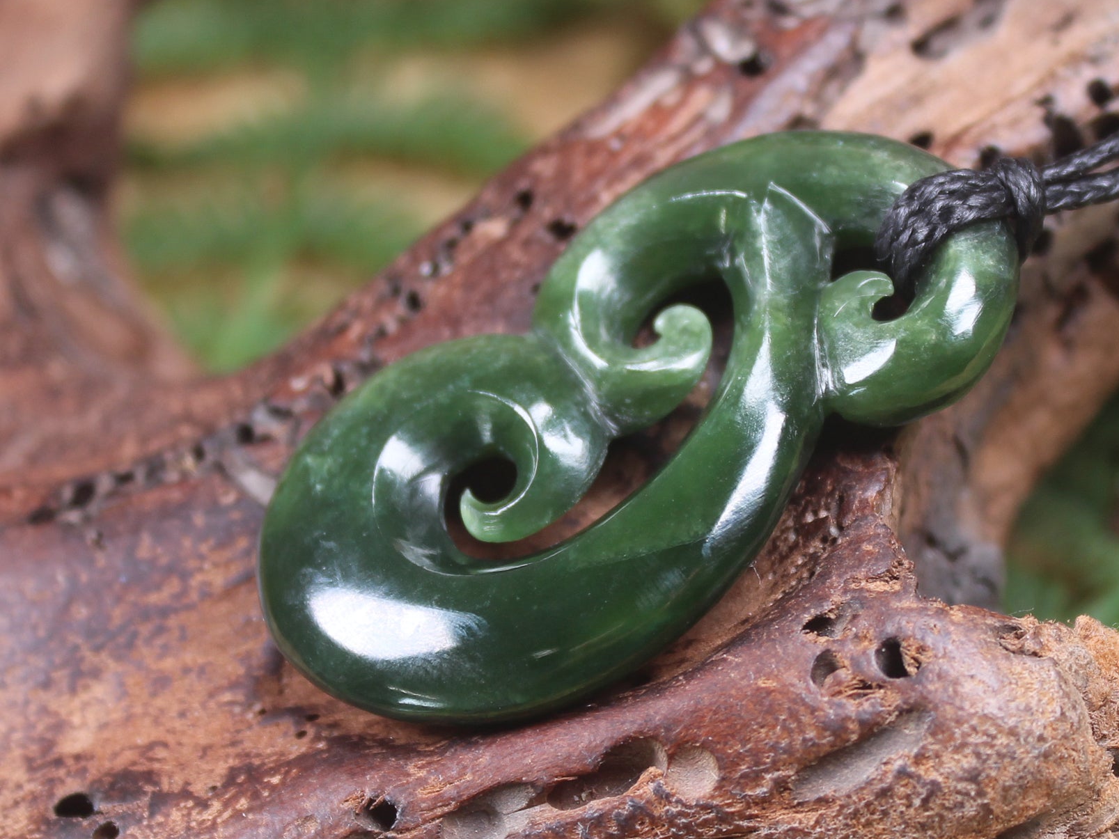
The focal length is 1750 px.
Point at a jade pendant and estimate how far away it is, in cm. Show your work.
Location: (604, 389)
Endpoints: (291, 659), (942, 170)
Apparent size = √((942 − 291)² + (659 − 170)²) = 814 px
Actual size ≈ 4.4 cm
Depth = focal length × actual size / apparent size = 1750 × 4.4 / 814 = 9.5 cm
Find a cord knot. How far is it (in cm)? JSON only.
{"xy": [959, 212], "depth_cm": 9.5}
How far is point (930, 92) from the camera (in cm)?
11.1
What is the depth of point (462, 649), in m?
0.092
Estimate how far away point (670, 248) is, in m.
0.100
